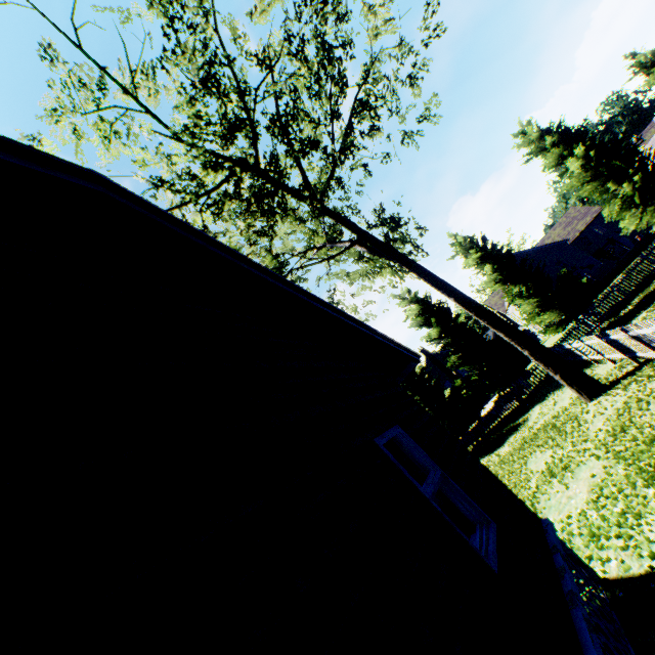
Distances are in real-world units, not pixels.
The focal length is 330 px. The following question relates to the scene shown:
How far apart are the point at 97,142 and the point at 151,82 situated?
3139mm

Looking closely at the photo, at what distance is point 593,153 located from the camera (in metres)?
22.4

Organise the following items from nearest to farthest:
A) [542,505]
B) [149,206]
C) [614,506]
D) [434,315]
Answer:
1. [149,206]
2. [614,506]
3. [542,505]
4. [434,315]

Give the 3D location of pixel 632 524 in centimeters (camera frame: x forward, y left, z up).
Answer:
(524, -489, -315)

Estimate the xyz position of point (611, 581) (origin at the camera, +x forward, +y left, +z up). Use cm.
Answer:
(475, -412, -369)

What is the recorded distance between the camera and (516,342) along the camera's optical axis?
1271 cm

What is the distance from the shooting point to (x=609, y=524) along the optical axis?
5.83m

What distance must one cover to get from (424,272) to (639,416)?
27.9ft

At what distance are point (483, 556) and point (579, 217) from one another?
67.1 m

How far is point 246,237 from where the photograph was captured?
1770 cm

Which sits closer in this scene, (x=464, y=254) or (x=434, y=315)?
(x=434, y=315)

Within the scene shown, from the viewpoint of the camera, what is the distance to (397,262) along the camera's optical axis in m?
14.8

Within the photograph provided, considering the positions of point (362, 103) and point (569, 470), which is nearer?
point (569, 470)

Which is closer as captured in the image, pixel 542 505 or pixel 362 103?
pixel 542 505

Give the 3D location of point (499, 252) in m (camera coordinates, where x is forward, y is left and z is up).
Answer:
(26.20, -13.80, 6.02)

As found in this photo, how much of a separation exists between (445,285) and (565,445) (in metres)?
7.03

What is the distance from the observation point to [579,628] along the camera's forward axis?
311 cm

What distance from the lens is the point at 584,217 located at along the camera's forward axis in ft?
172

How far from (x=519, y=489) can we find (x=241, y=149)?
14957 millimetres

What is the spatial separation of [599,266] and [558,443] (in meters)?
43.3

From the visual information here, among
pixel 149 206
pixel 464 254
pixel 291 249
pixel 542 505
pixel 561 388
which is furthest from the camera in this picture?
pixel 464 254

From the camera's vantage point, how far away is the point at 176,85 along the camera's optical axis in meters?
13.1

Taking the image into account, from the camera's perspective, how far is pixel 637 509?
17.9 feet
